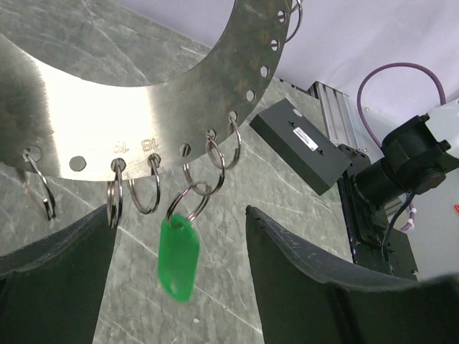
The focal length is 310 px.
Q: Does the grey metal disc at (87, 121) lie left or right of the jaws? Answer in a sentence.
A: To center on the grey metal disc at (87, 121), the arm must translate left.
